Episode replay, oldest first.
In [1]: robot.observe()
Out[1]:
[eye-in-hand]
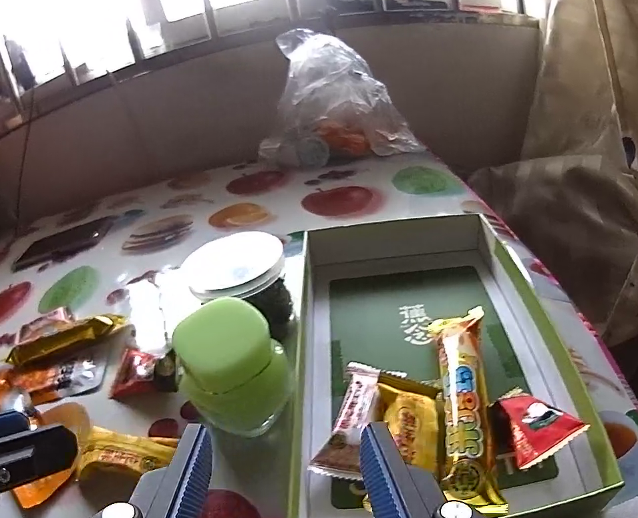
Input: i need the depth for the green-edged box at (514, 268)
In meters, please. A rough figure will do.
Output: approximately 0.26 m
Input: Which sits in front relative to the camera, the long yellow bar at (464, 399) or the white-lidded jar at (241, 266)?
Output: the long yellow bar
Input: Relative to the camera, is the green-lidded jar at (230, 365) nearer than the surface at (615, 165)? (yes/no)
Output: yes
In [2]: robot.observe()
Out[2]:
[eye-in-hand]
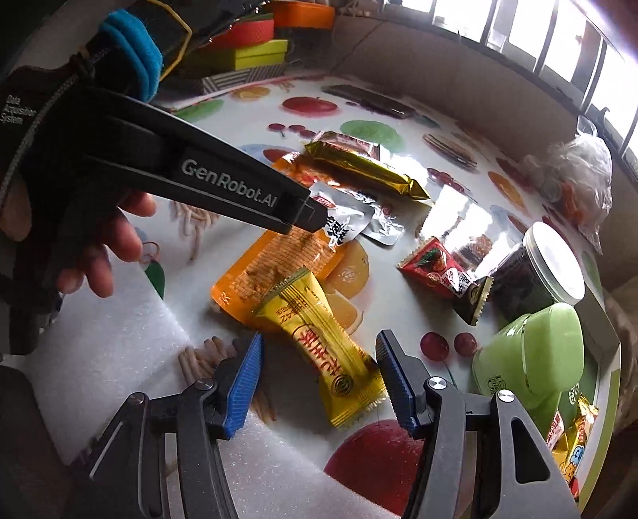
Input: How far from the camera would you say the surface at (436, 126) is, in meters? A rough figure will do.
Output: approximately 0.35 m
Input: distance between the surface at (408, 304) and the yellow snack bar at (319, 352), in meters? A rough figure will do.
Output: approximately 0.07 m
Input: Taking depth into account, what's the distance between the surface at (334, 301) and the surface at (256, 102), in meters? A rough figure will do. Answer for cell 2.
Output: approximately 0.34 m
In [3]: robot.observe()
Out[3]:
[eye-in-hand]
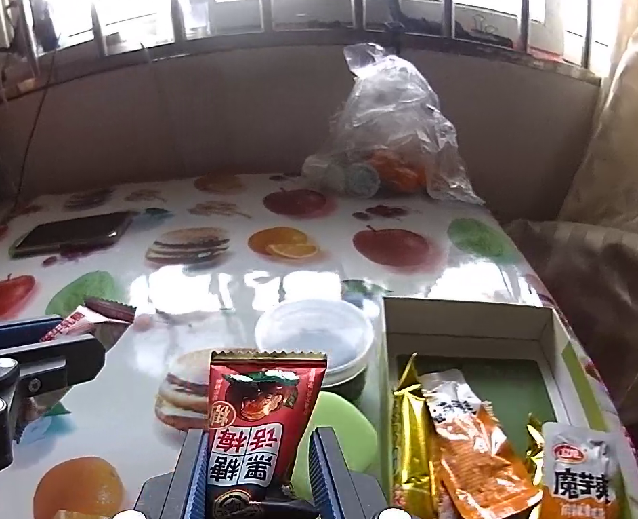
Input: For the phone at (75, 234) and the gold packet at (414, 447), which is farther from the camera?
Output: the phone
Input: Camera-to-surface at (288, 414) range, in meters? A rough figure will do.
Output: approximately 0.11 m
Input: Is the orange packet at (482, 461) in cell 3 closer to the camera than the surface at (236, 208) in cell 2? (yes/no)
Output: no
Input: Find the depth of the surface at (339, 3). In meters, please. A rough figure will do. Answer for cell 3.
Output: approximately 0.60 m
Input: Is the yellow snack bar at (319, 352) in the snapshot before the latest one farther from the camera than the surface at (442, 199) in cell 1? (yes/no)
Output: no
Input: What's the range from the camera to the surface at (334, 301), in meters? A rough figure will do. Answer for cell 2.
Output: approximately 0.14 m
